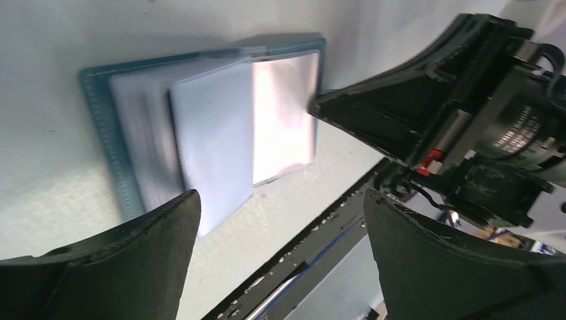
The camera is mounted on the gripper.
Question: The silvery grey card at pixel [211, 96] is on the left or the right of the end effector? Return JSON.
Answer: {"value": "left"}

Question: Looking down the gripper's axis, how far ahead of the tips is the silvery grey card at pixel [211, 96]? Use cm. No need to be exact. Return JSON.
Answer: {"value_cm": 3}

